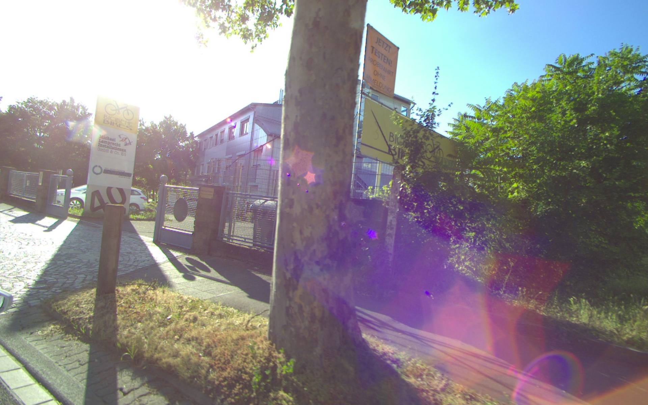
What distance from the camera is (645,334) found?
4742 mm

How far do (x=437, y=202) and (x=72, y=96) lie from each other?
52525 mm

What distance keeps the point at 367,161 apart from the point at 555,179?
22.4 feet

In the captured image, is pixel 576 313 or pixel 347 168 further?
pixel 576 313

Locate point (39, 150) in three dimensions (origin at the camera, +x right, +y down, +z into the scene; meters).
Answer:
(-34.52, -7.10, 40.23)

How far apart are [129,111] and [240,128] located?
2033cm

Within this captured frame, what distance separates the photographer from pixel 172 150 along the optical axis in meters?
48.3

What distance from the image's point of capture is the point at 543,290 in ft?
26.4

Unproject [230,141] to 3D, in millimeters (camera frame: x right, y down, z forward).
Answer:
(-10757, -7552, 37601)

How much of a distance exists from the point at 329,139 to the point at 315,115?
0.19 meters

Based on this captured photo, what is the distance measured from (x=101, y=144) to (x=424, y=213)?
14754 millimetres

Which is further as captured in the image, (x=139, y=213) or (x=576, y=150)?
(x=139, y=213)

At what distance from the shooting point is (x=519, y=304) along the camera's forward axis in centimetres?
591

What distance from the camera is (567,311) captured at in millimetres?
5773

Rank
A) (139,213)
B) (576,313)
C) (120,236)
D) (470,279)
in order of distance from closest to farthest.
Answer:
(120,236), (576,313), (470,279), (139,213)

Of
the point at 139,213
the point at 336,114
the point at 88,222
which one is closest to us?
the point at 336,114

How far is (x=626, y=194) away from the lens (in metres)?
7.84

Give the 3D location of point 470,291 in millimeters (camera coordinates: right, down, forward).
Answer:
(2934, 1556, 6721)

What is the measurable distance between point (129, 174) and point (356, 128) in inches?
633

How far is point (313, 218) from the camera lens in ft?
7.86

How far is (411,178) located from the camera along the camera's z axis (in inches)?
204

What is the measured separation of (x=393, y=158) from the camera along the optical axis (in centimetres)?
693

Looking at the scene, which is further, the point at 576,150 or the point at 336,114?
the point at 576,150
